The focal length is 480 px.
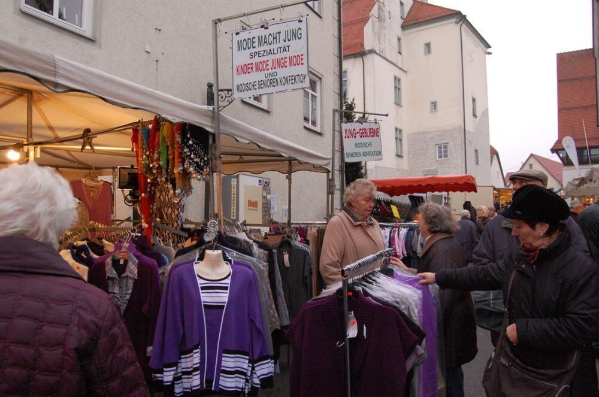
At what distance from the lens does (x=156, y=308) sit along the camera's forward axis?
12.4ft

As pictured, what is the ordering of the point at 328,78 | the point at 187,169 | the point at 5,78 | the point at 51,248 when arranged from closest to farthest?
the point at 51,248, the point at 5,78, the point at 187,169, the point at 328,78

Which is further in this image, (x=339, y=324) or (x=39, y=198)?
(x=339, y=324)

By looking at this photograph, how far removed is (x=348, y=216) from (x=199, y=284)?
5.05 feet

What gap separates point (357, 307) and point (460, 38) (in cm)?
3011

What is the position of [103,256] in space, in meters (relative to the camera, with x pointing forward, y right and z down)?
(3.78, -1.53, 0.45)

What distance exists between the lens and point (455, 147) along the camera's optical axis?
2925 centimetres

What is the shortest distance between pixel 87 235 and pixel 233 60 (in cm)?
235

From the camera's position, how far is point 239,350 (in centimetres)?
349

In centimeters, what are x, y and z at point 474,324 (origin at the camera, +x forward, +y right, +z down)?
(372, 135, 98)

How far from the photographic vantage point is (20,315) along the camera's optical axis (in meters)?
1.46

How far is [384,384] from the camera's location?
8.45ft

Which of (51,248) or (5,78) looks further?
(5,78)

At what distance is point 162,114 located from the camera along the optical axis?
3.83 m

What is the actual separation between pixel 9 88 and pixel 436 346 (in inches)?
165

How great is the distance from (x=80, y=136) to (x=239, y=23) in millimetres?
5935

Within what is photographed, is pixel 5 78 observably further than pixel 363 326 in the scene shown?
Yes

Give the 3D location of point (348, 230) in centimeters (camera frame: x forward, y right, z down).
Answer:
(431, 44, 28)

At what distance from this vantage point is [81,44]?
6.61 metres

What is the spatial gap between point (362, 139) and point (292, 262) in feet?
13.5

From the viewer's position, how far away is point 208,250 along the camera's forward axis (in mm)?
3629

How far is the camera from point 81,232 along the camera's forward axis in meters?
4.42

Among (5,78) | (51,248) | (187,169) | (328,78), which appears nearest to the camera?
(51,248)
